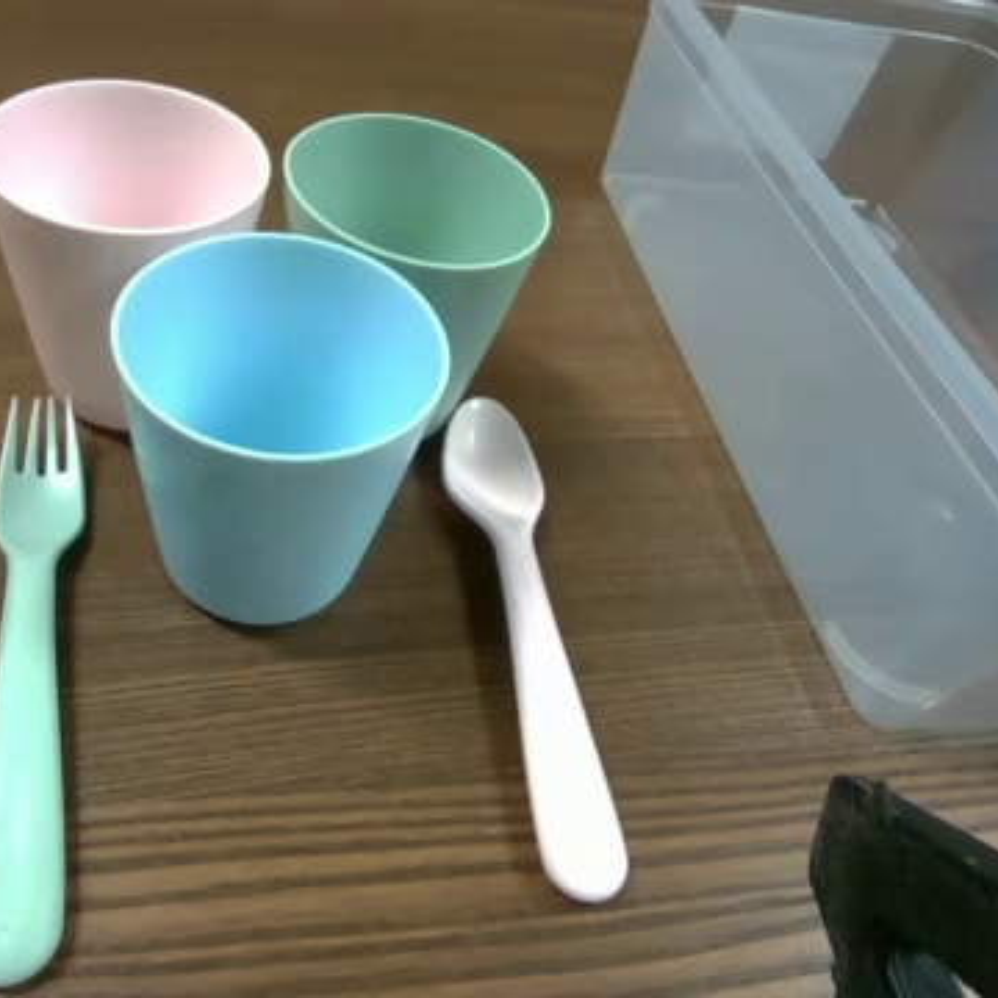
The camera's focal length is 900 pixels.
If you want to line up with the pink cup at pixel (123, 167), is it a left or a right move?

left

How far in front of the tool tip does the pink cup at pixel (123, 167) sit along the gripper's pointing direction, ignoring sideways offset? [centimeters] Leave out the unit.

22.1

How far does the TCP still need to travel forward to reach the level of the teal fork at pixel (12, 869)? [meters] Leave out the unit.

0.068

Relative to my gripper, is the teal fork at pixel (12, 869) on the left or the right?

left

